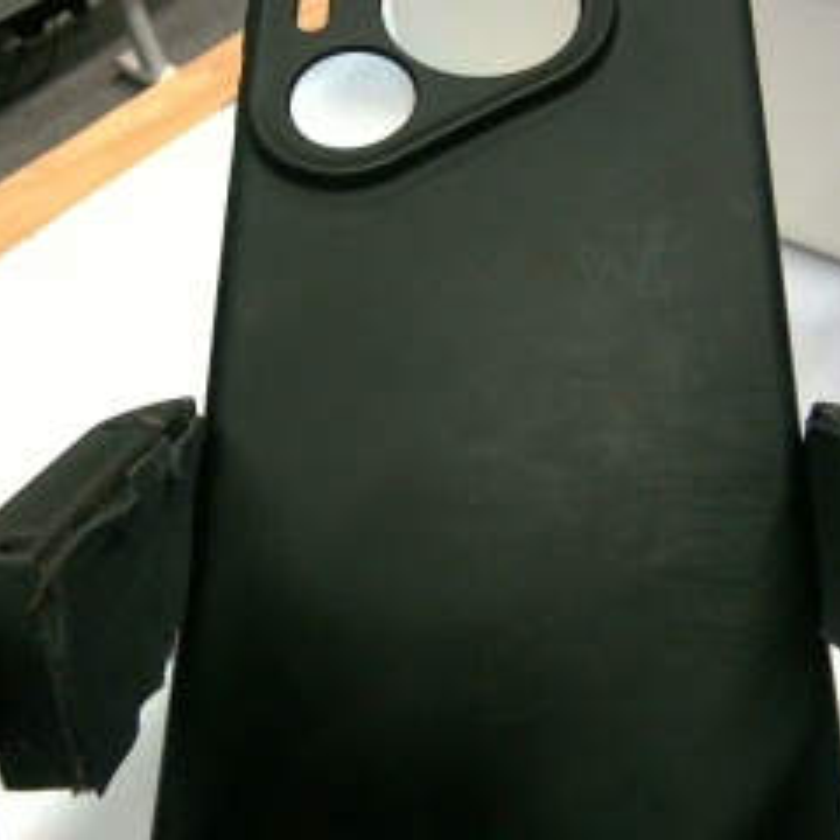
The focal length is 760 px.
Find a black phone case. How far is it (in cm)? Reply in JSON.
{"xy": [502, 649], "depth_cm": 8.0}
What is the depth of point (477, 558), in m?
0.083
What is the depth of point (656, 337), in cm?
9.0
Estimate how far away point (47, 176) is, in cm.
42.1
